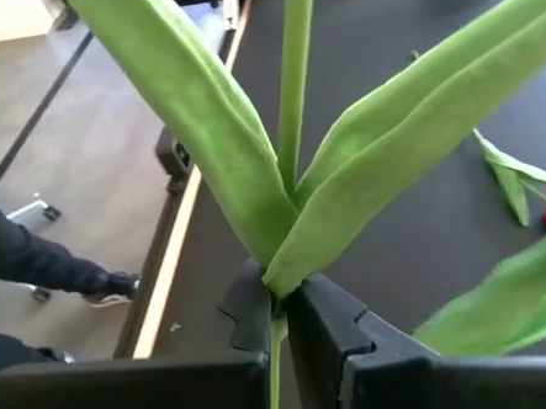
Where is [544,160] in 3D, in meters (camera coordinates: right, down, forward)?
(0.280, -0.045, 0.430)

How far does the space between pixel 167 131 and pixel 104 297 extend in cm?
103.9

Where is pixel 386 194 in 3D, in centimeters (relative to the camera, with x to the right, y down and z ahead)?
(2.4, -0.2, 8.8)

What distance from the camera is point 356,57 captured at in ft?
1.948

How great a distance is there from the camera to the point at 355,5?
68.0 cm

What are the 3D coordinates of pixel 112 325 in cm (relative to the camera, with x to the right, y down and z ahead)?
(-56.1, 42.5, 136.5)

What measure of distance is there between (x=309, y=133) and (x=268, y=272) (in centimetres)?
44.2

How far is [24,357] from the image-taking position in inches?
38.28

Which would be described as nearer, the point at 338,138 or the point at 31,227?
the point at 338,138

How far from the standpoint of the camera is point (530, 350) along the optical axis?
1.069 feet

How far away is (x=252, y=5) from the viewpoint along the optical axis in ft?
2.468

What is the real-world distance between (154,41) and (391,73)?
0.530 m

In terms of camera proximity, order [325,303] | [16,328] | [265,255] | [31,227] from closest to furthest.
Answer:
[325,303] < [265,255] < [16,328] < [31,227]

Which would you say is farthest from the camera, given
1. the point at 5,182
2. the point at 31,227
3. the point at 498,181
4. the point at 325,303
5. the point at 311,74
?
the point at 5,182

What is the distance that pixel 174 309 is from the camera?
0.398m

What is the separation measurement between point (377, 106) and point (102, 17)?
0.062 metres

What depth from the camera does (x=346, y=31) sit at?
2.098 feet

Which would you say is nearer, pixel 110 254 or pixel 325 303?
pixel 325 303

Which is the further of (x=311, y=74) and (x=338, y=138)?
(x=311, y=74)

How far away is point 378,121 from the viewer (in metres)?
0.092

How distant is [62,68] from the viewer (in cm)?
259.1

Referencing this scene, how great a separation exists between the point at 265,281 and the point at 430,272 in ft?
1.072

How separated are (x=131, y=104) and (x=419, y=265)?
209.6 cm
